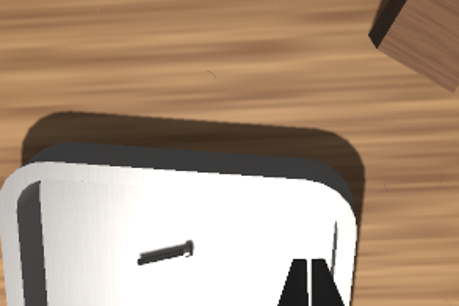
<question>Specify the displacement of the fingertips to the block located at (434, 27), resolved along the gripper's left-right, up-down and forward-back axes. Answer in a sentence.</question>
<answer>In the tool frame, the block located at (434, 27) is offset from the fingertips by 4.1cm to the right, 4.9cm up and 6.0cm forward.</answer>
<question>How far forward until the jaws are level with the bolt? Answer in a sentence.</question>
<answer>For the fingertips to be even with the bolt, the arm must advance 8.7cm.</answer>
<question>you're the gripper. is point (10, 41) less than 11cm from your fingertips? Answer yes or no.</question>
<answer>no</answer>
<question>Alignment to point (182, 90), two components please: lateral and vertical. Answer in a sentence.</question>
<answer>To aim the arm at point (182, 90), jog it 4.7cm to the left and 2.0cm up.</answer>
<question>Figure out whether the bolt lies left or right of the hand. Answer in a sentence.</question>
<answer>Relative to my fingers, the bolt is on my left.</answer>
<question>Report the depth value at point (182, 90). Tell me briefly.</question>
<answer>Point (182, 90) sits 20.8cm from the camera.</answer>
